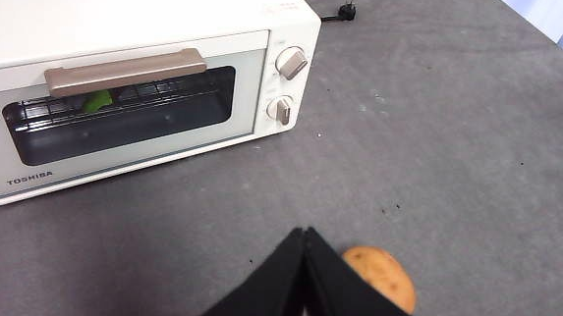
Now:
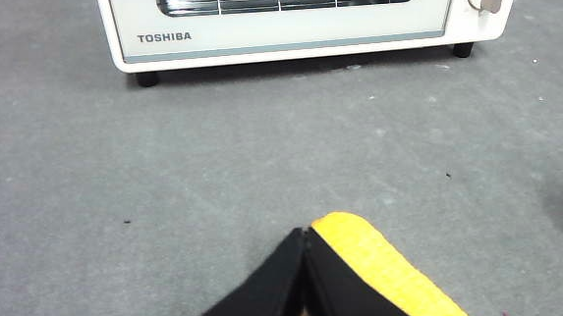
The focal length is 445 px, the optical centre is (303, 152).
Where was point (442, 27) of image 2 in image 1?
[251, 129]
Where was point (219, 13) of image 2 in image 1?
[75, 155]
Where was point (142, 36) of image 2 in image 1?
[11, 181]
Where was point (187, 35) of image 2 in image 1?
[49, 173]
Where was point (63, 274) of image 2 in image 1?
out of view
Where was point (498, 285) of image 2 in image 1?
out of view
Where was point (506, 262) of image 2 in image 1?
out of view
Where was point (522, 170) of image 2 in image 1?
hidden
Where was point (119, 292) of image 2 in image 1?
out of view
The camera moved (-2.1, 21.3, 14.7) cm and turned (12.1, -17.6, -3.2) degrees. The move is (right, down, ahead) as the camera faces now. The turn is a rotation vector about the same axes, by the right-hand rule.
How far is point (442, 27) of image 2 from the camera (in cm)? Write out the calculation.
Match in image 1: (251, 129)
Lens distortion: small
Corrected for the turn = (251, 129) rotated by (-12.1, 17.6, 3.2) degrees = (388, 226)
Parallax in y = 226 − 27 = 199 px
Pixels from centre = 226 − 152 = 74 px
Depth = (focal length × move down − pixels from centre × move ahead) / parallax = (445 × 21.3 − 74 × 14.7) / 199 = (9478.5 − 1087.8) / 199 = 8390.7 / 199 = 42.2 cm
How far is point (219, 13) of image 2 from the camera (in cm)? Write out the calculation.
Match in image 1: (75, 155)
Lens distortion: small
Corrected for the turn = (75, 155) rotated by (-12.1, 17.6, 3.2) degrees = (223, 238)
Parallax in y = 238 − 13 = 225 px
Pixels from centre = 238 − 152 = 86 px
Depth = (focal length × move down − pixels from centre × move ahead) / parallax = (445 × 21.3 − 86 × 14.7) / 225 = (9478.5 − 1264.2) / 225 = 8214.3 / 225 = 36.5 cm
